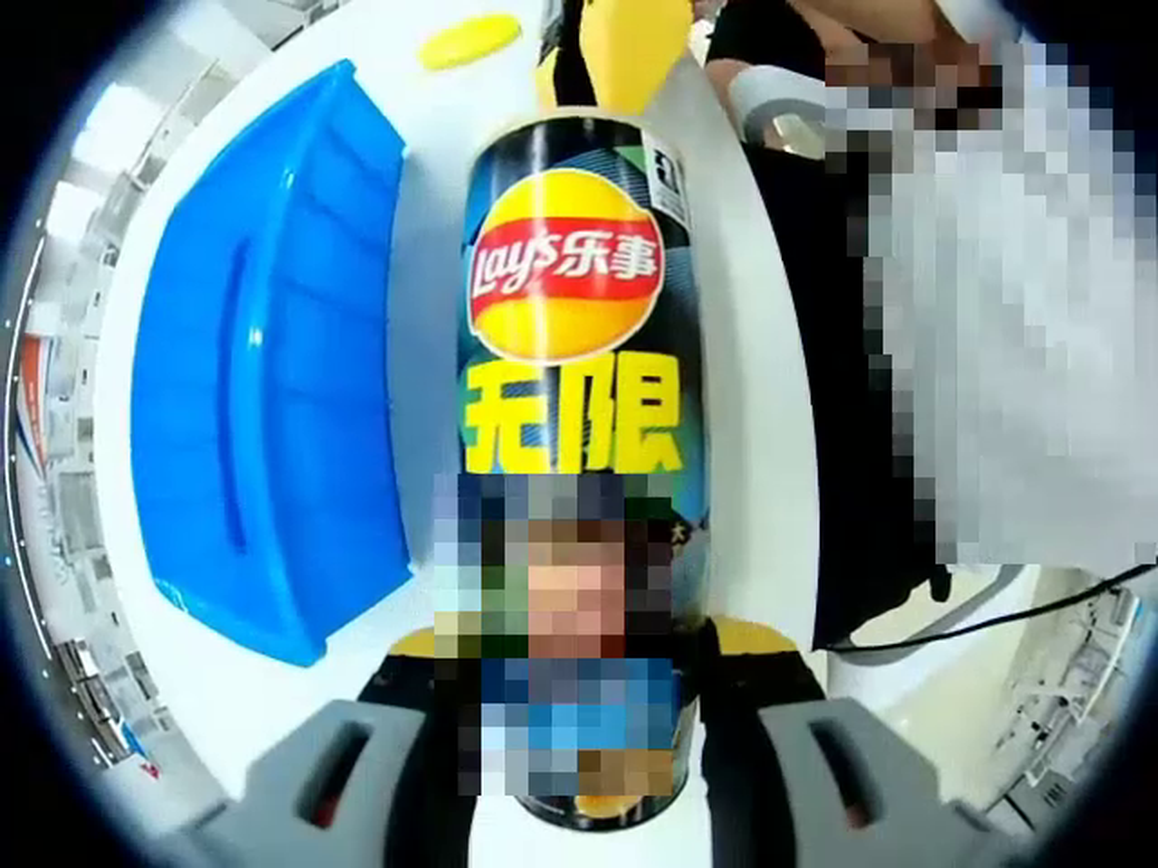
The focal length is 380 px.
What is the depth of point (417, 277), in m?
0.141
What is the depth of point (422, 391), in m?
0.142
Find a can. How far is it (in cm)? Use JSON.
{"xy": [581, 348], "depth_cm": 6.8}
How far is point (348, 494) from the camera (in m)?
0.103
